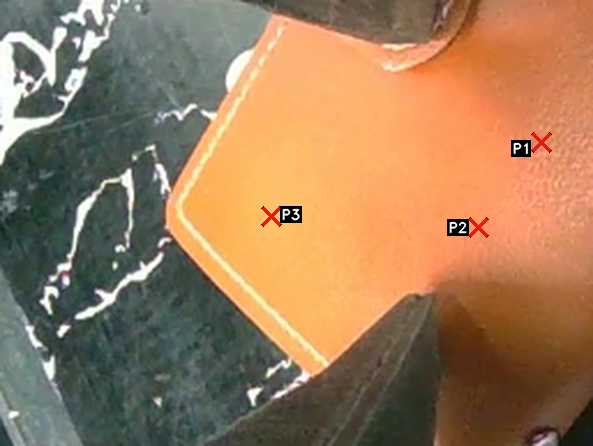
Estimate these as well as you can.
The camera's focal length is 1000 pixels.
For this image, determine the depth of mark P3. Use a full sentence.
The camera's distance to mark P3 comes out to 0.172 metres.
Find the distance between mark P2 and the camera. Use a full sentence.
Relative to the camera, mark P2 sits at a depth of 0.150 metres.
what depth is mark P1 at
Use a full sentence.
Seen from the camera, mark P1 lies at a depth of 0.144 metres.
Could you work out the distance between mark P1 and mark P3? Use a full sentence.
Going straight from mark P1 to mark P3 covers 0.049 metres.
